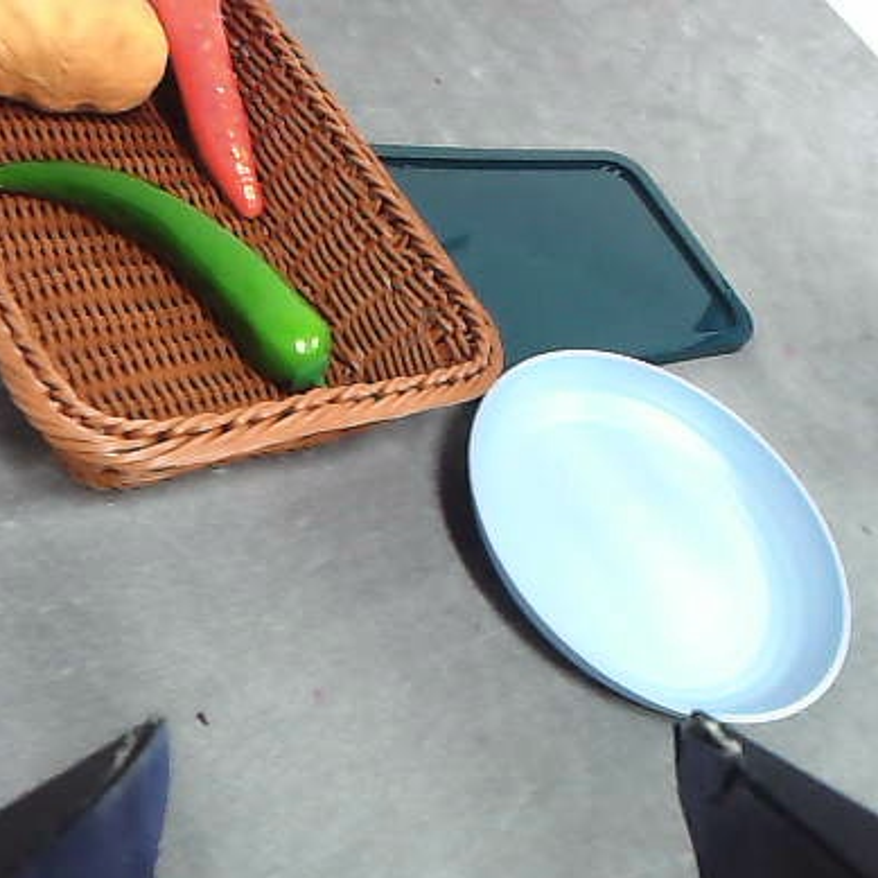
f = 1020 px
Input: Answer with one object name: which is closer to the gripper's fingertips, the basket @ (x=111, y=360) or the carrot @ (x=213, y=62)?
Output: the basket
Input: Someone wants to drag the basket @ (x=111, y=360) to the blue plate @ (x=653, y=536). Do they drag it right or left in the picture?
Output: right
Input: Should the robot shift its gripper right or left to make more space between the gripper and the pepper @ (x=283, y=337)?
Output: right
